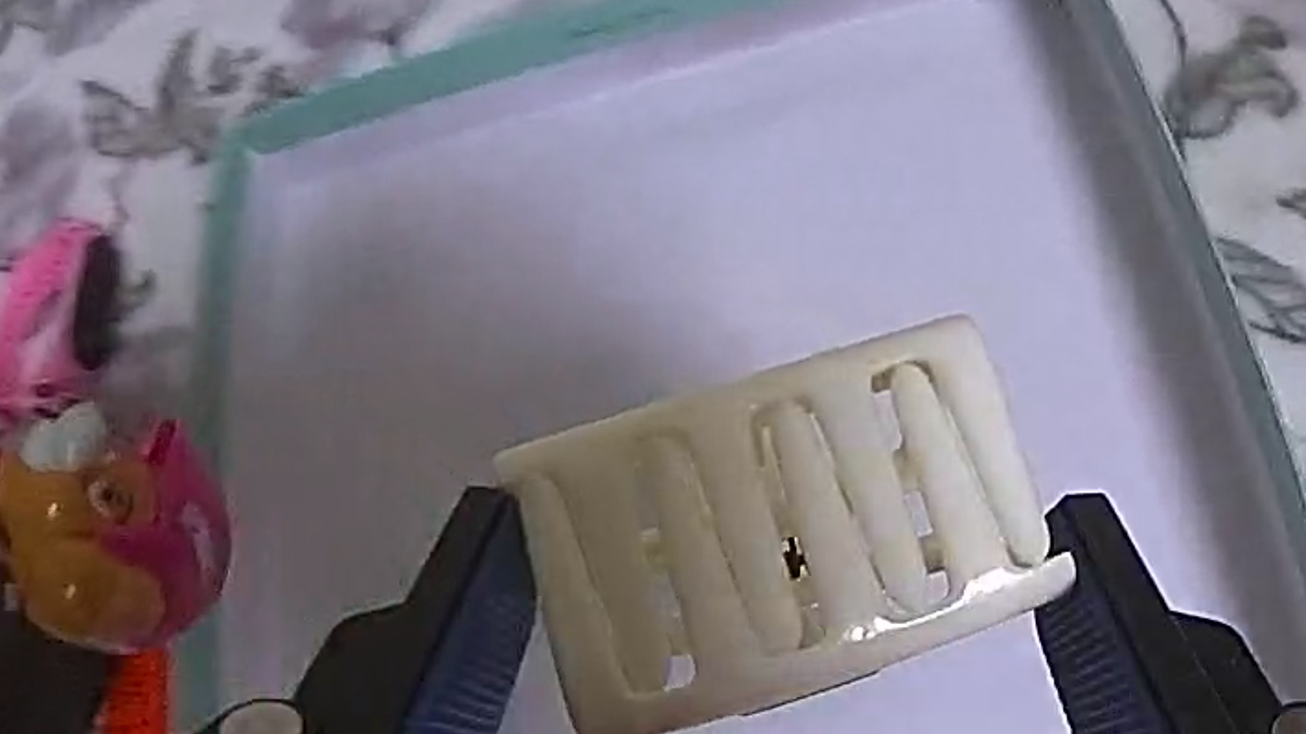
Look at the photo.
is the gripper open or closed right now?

partly open, around an object

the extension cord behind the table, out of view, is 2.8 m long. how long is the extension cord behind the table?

the extension cord is 2.8 m long.

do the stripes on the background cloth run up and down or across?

neither, the cloth has a floral pattern rather than stripes.

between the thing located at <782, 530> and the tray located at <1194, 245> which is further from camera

the tray

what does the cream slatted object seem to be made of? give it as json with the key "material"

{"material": "plastic"}

